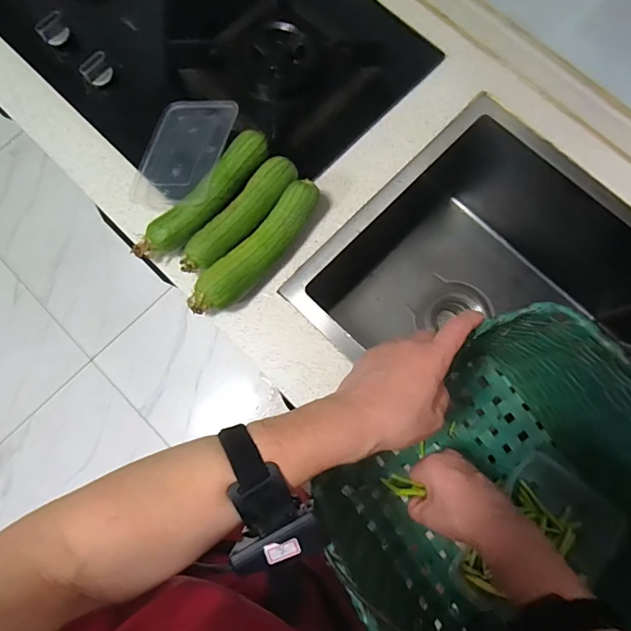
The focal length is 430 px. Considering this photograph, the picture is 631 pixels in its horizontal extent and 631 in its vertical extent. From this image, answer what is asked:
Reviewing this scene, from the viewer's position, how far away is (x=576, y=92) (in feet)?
2.05

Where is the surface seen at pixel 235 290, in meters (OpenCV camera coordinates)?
(-0.101, -0.032, 0.542)

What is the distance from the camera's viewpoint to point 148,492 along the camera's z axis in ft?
0.88

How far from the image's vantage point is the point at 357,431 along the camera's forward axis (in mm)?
311

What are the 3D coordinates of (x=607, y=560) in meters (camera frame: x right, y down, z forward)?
(0.313, 0.263, 0.462)

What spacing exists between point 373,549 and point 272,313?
1.009 feet

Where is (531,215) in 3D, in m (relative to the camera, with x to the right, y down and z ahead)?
(0.399, -0.185, 0.796)

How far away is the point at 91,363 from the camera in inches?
51.17

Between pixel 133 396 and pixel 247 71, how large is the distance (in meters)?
0.99

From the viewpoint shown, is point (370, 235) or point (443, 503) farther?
point (370, 235)

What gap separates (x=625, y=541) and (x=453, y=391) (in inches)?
9.01

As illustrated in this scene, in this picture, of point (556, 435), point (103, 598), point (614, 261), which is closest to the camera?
point (103, 598)

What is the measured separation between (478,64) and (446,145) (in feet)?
0.50

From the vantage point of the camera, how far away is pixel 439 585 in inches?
19.51

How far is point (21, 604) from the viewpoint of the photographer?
0.22 meters

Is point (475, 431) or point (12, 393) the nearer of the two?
point (475, 431)

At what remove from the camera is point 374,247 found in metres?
0.78

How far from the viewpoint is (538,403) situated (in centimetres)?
53.3

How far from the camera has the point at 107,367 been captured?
1.30 metres

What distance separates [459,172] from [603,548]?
1.966 ft

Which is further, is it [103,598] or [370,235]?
[370,235]

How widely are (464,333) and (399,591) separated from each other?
315mm

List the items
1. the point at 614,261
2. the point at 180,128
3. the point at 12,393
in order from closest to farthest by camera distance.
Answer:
the point at 180,128 < the point at 614,261 < the point at 12,393
